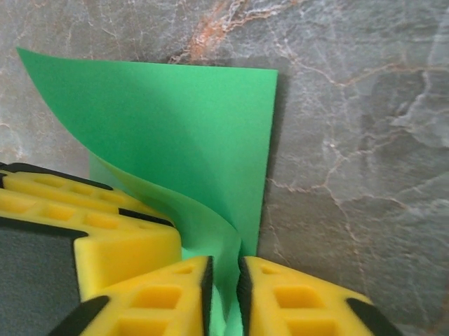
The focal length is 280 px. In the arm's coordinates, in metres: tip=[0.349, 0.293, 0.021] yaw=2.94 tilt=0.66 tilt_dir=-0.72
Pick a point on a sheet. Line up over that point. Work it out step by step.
Sheet: at (175, 133)
Spot straight below the gripper: (228, 268)
Gap right in the picture ~ -0.021 m
Gap up in the picture ~ 0.046 m
Picture right, in the arm's axes = (cos(yaw), sin(yaw)) = (cos(2.94), sin(2.94)) = (-0.980, 0.200)
Picture up, in the arm's axes = (-sin(yaw), cos(yaw)) = (-0.200, -0.980)
Move = gap right * picture right + gap up * picture up = -0.021 * (-0.980, 0.200) + 0.046 * (-0.200, -0.980) = (0.011, -0.049) m
Goal = tip + move = (0.349, 0.293) + (0.011, -0.049) = (0.360, 0.244) m
Distance to move = sqrt(0.011**2 + (-0.049)**2) = 0.050 m
Lined up already (within 0.02 m)? 0.050 >= 0.02, so no
